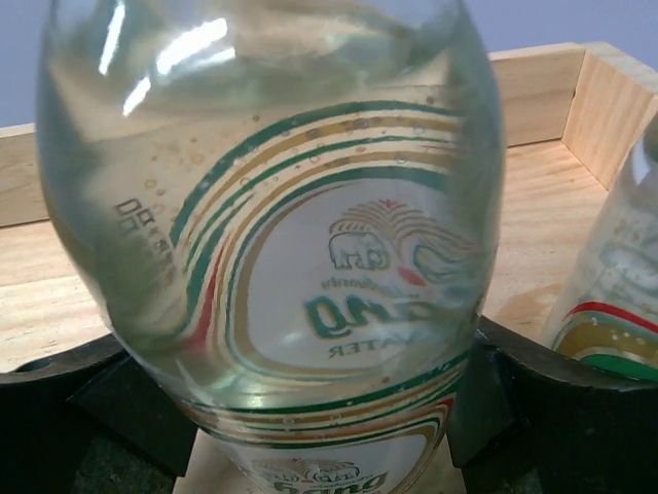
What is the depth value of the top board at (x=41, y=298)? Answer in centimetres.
about 19.1 cm
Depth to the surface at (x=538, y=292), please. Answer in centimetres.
about 16.8 cm
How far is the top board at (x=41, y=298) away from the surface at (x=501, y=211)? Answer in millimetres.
about 228 mm
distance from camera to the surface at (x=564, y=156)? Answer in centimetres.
about 22.8 cm
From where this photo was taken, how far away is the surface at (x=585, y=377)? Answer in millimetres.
about 67 mm
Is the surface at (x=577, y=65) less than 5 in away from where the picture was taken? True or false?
false
